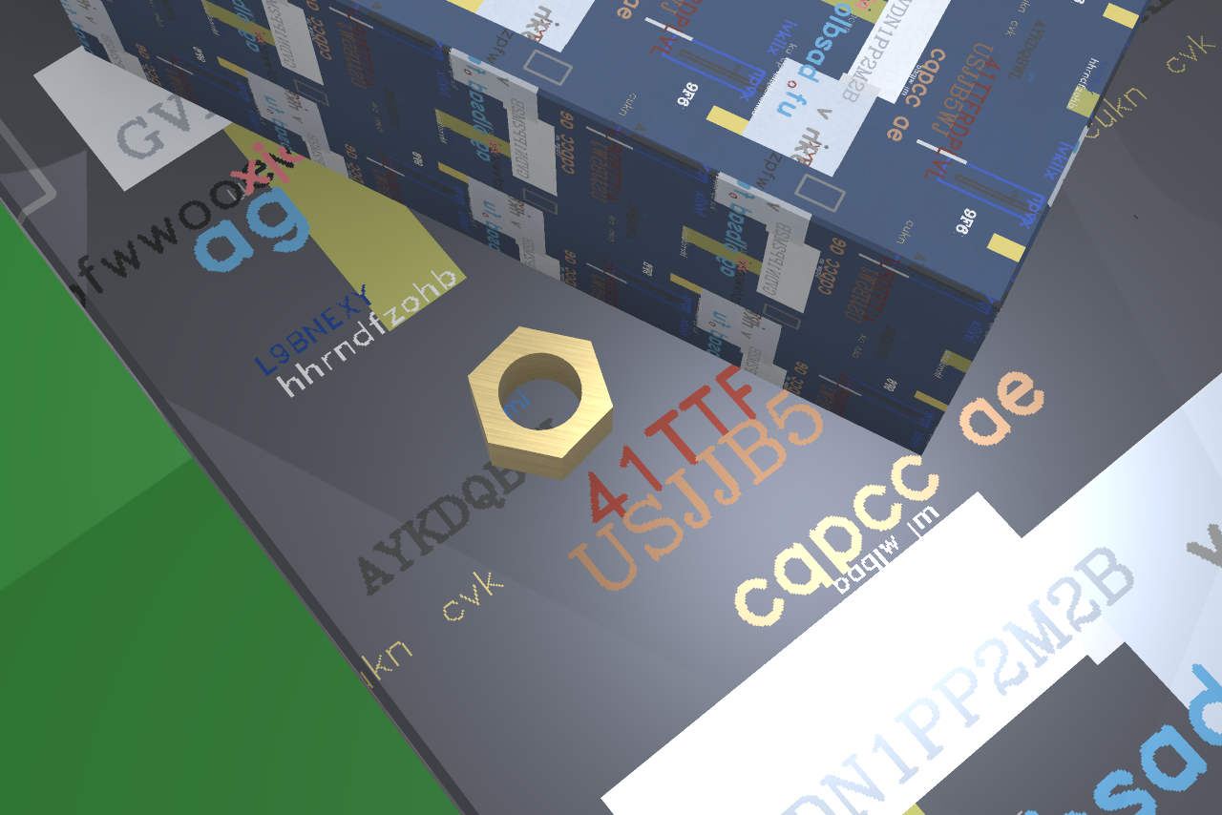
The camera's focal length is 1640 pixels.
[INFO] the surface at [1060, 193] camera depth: 36 centimetres
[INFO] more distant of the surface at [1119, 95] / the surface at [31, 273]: The surface at [31, 273]
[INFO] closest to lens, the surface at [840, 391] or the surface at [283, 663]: The surface at [840, 391]
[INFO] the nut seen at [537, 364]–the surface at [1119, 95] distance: 15 centimetres
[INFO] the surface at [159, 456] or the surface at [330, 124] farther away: The surface at [159, 456]
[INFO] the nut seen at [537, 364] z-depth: 33 centimetres
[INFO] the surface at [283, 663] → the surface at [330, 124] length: 78 centimetres
